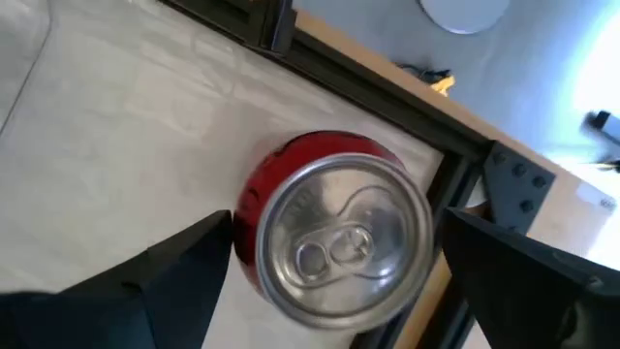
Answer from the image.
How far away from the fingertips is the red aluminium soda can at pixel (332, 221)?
I'd put it at 0.018m.
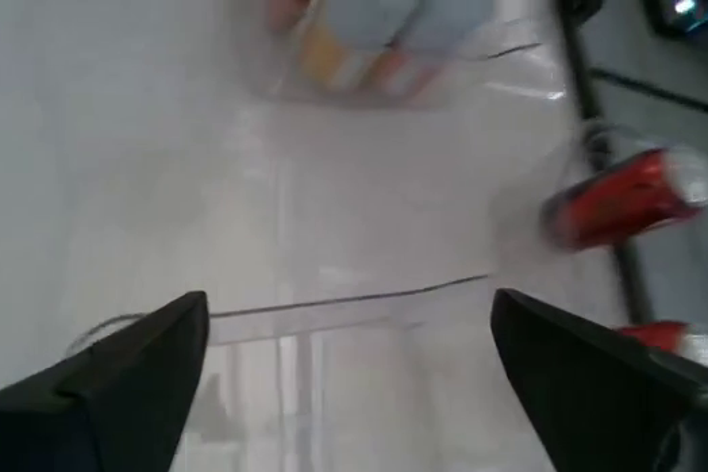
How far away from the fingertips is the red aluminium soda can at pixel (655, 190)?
I'd put it at 0.373m.
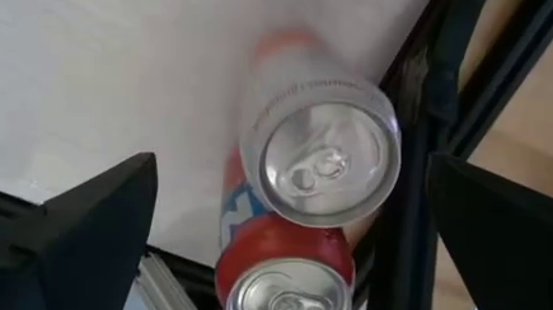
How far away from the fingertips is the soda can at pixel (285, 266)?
I'd put it at 0.079m.
